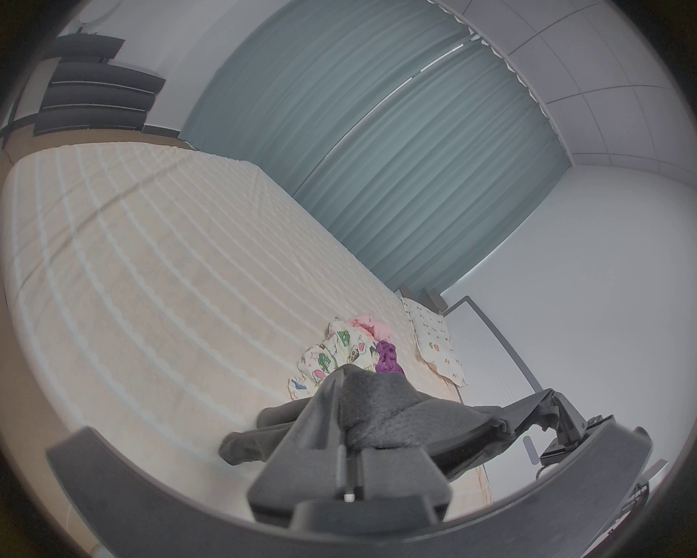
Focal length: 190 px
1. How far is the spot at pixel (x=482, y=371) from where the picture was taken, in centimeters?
93.6
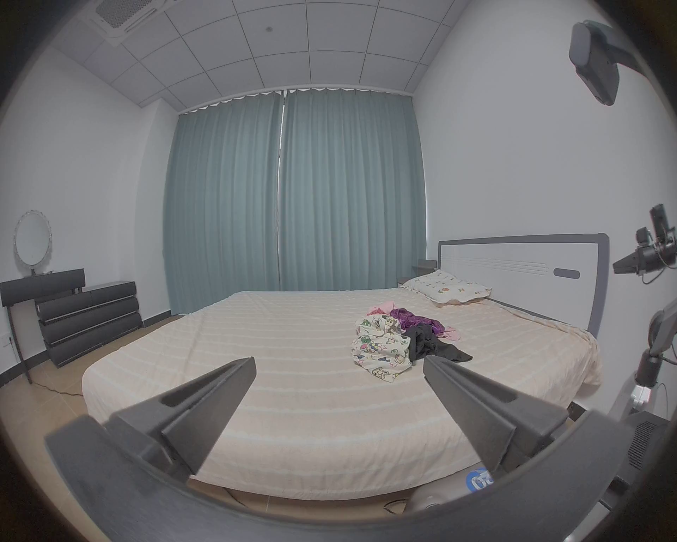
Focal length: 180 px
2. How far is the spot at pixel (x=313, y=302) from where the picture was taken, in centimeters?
129.8
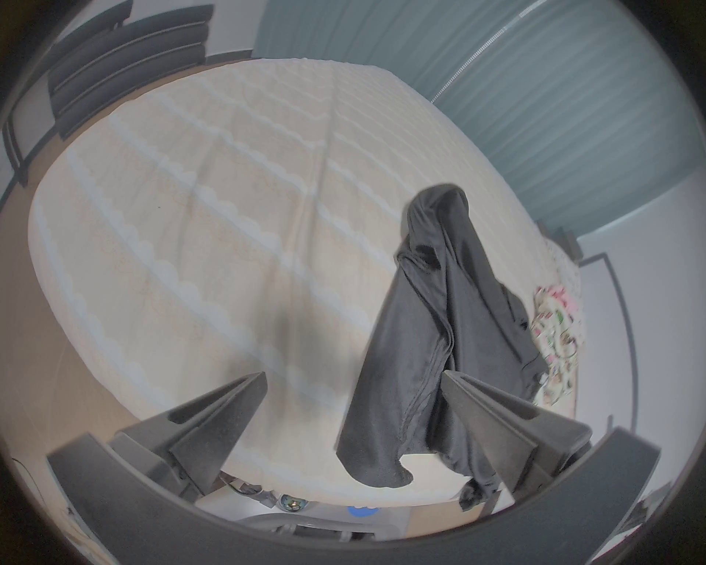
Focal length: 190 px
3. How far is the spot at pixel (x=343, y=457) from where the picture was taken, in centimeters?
12.0
